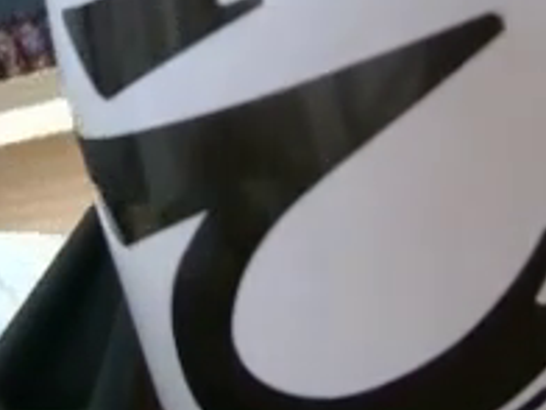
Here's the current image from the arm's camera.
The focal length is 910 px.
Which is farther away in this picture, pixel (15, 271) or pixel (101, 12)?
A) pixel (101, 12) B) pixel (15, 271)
B)

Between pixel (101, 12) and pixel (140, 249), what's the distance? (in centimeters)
2.0 centimeters

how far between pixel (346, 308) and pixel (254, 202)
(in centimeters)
1.0 centimeters

